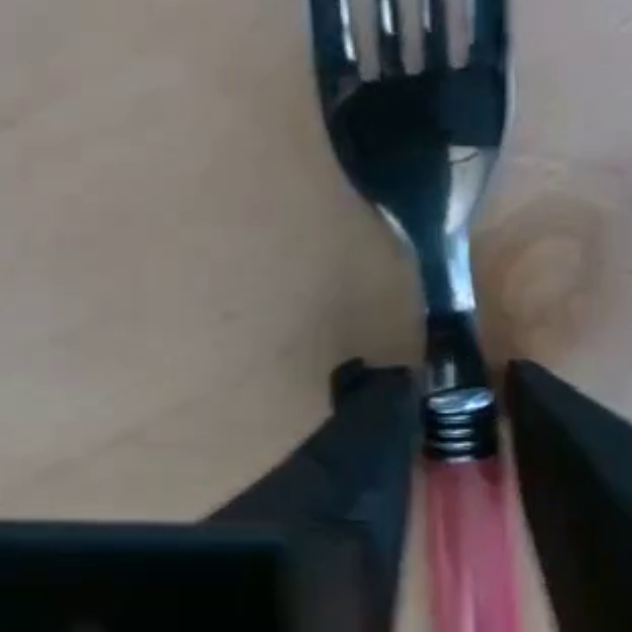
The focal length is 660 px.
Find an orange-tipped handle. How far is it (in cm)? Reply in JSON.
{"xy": [468, 509], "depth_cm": 9.4}
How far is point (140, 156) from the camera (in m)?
0.09
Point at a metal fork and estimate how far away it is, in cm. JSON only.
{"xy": [416, 124], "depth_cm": 8.2}
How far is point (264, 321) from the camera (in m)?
0.09
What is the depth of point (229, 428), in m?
0.10
